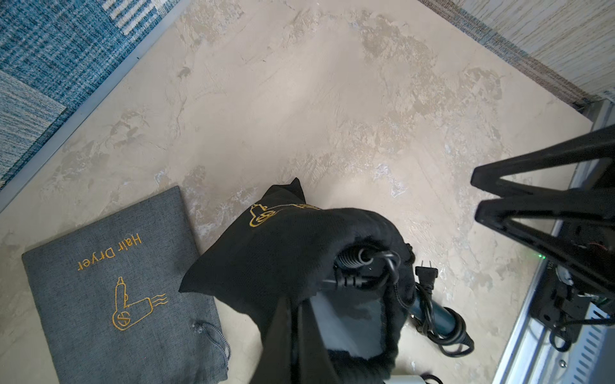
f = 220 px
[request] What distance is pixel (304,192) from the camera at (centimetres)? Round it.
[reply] 34 cm
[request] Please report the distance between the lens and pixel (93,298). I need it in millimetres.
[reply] 287 mm
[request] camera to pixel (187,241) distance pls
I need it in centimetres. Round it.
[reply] 30 cm
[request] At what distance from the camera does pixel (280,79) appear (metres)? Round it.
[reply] 0.37 m
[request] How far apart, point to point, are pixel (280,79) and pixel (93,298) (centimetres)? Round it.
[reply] 40 cm
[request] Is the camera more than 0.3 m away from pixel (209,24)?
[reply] yes
